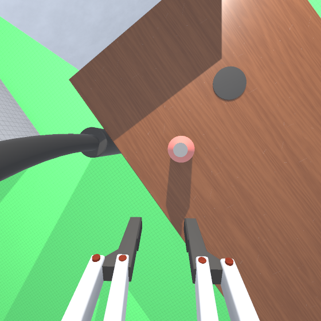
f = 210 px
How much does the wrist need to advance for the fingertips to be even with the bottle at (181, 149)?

10.9 in.

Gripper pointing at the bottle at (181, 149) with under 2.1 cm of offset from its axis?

No.

